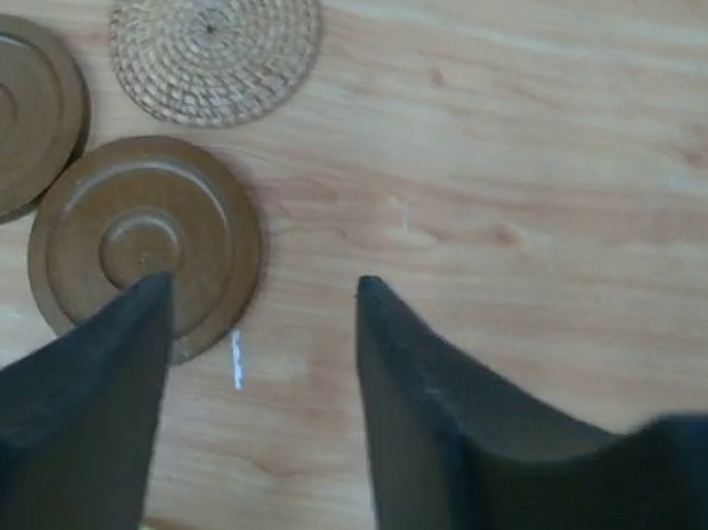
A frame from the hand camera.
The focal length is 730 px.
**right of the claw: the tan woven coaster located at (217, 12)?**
No

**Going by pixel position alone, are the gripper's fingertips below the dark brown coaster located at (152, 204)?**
Yes

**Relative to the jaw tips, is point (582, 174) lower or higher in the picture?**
Higher

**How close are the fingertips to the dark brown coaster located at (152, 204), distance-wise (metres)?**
0.205 m

